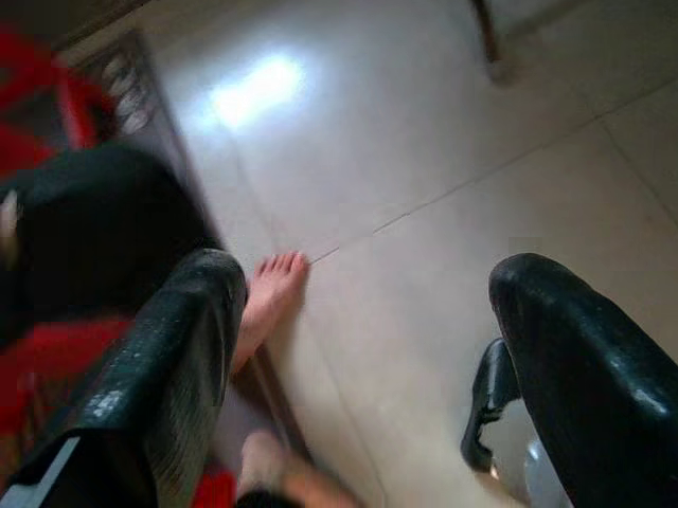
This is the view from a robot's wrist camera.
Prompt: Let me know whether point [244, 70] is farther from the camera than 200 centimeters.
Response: no

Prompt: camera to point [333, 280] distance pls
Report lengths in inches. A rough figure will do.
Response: It's about 27 inches away.

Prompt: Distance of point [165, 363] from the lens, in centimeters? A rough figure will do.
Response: About 6 centimeters.

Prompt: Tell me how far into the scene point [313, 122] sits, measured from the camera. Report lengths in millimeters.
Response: About 757 millimeters from the camera.

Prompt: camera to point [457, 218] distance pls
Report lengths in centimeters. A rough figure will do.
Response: Approximately 67 centimeters.

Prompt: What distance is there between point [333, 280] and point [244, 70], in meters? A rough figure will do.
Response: About 0.44 meters, straight-line.

